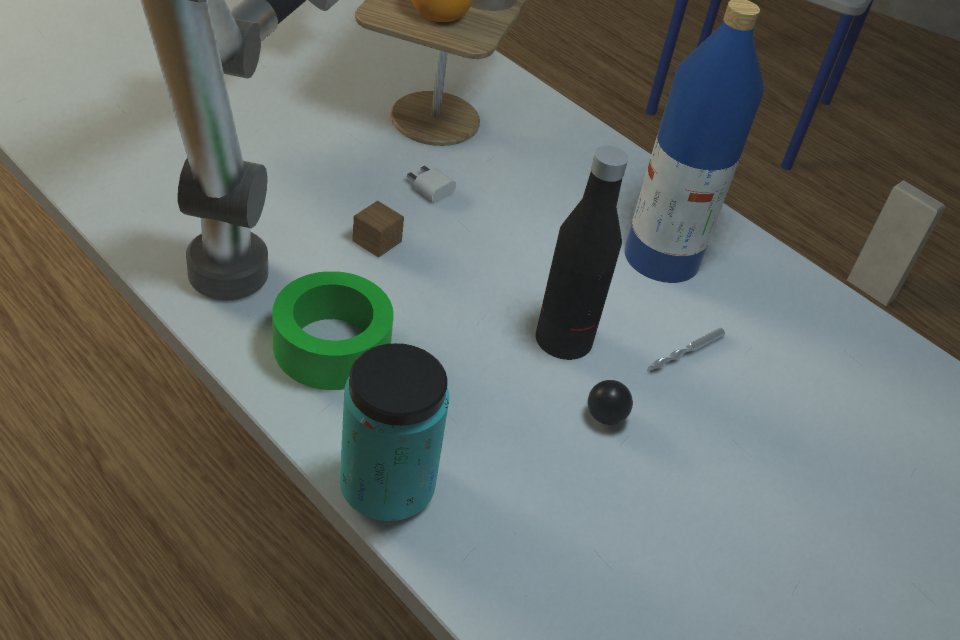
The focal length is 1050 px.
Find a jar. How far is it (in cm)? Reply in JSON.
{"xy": [392, 431], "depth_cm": 80.8}
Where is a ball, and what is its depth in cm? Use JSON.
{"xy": [610, 402], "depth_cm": 97.5}
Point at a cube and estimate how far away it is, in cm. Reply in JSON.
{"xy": [378, 228], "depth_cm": 110.8}
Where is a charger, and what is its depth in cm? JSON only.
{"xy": [433, 184], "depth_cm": 120.2}
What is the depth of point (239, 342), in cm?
102.0
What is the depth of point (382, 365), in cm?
83.0
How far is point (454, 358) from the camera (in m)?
1.04
